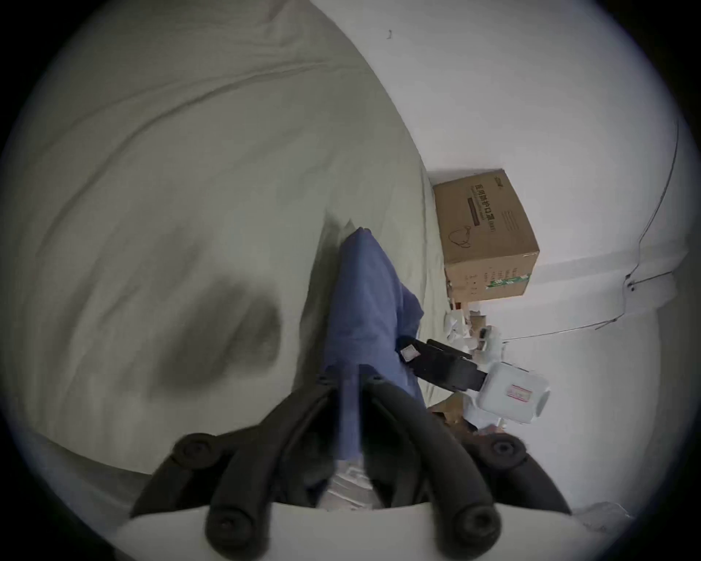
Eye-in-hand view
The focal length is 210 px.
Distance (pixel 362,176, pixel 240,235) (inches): 8.3
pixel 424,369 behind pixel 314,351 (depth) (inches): 3.2
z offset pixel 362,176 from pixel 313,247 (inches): 3.8
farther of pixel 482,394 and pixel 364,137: pixel 364,137
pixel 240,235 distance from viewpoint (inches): 4.5
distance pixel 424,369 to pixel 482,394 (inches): 3.2
